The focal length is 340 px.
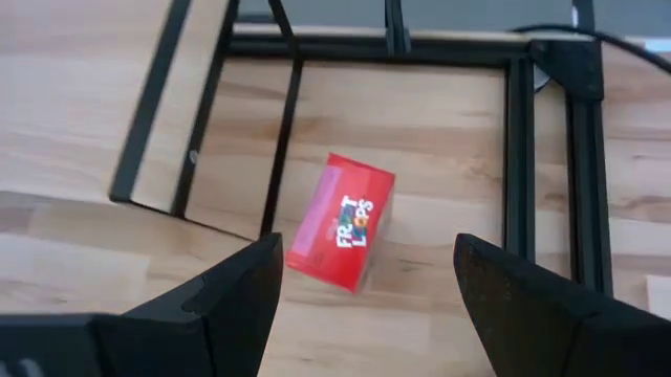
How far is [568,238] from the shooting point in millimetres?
282

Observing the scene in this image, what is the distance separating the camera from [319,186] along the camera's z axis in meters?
0.19

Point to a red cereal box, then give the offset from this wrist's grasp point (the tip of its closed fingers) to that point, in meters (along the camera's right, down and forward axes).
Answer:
(341,222), offset (-0.009, -0.001, 0.076)

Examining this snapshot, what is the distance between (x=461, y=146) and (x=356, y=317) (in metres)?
0.18

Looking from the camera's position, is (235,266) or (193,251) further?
(193,251)

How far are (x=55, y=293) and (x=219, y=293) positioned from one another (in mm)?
379

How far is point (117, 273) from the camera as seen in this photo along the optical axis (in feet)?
1.08

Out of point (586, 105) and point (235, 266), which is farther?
point (586, 105)

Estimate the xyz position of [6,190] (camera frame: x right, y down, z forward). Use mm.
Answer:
(-193, -1, 194)

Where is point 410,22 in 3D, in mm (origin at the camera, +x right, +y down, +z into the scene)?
(76, -179, 357)

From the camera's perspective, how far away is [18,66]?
22.1 centimetres

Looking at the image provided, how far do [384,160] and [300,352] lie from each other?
18.2cm

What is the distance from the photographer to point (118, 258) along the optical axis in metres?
0.33

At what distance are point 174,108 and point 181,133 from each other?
0.53 inches

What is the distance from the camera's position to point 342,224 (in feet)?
0.61

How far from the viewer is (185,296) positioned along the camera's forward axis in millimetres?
64

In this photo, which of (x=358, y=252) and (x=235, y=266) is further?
(x=358, y=252)

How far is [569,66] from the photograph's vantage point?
30.2 cm
